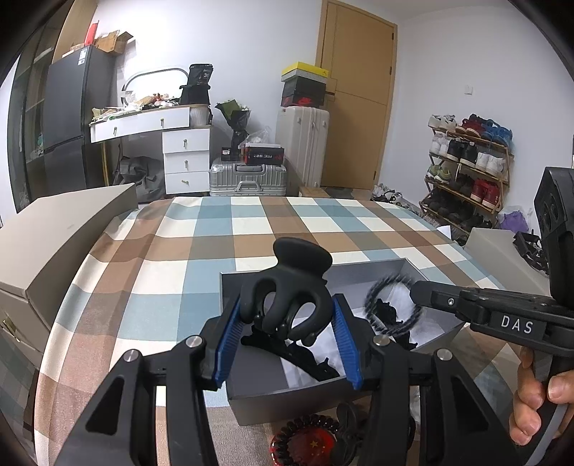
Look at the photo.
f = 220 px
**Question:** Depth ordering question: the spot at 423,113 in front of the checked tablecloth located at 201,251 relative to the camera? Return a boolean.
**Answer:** False

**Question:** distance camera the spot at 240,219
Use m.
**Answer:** 0.39

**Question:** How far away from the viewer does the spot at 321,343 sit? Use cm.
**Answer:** 18

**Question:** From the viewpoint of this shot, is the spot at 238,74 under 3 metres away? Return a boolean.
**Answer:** True

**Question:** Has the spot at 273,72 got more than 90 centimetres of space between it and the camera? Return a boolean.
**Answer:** True

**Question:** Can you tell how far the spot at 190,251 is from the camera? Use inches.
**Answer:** 11

